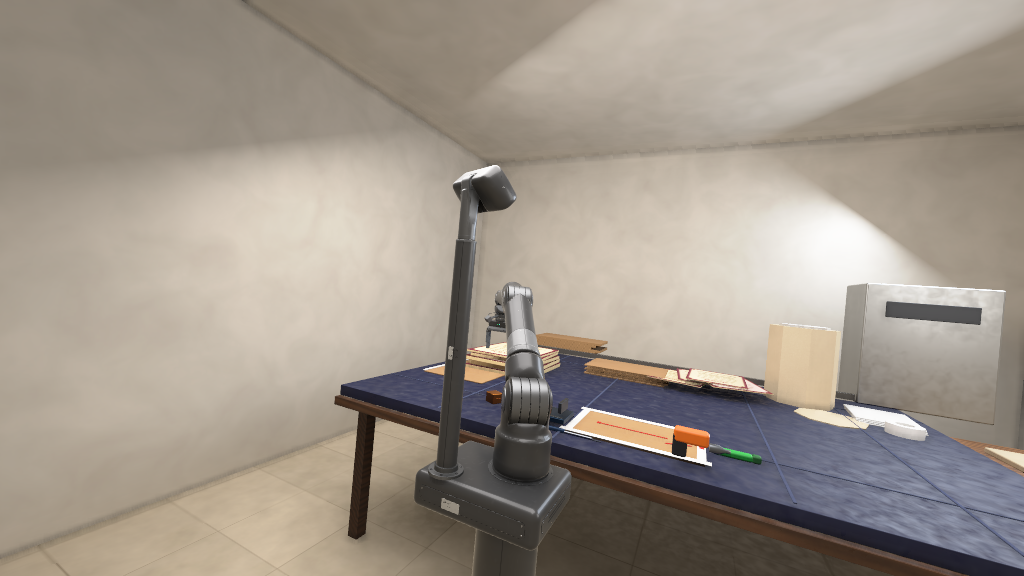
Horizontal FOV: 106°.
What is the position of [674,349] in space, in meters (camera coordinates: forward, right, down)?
(3.764, 1.585, 0.600)

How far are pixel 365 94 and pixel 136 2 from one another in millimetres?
1380

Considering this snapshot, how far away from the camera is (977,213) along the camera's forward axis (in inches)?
113.70

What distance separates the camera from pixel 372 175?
10.399 feet

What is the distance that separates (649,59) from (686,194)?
5.480 ft

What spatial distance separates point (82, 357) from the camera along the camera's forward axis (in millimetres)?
1754

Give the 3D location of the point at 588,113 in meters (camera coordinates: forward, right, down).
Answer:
(3.220, 0.638, -1.456)

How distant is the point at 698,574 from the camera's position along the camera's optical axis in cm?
185.8

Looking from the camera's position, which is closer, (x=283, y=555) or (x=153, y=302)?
(x=283, y=555)

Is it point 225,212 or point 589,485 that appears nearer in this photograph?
point 225,212

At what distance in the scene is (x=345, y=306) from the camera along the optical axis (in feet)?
9.949

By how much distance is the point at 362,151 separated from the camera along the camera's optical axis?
3.060 meters

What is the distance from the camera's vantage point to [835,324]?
323.0cm

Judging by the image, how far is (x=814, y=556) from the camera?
207.5cm

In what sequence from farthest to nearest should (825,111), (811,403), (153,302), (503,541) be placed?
(825,111) → (811,403) → (153,302) → (503,541)

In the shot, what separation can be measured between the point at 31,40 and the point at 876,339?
4.539 metres

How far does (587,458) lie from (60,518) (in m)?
2.363

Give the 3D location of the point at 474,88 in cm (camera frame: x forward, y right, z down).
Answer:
(297.5, -28.9, -153.8)

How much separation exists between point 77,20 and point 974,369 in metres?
4.888

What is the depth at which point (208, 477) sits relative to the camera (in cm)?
225.7

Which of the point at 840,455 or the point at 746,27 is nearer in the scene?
the point at 840,455

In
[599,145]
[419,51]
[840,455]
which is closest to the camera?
[840,455]

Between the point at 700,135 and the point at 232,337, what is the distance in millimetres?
3917
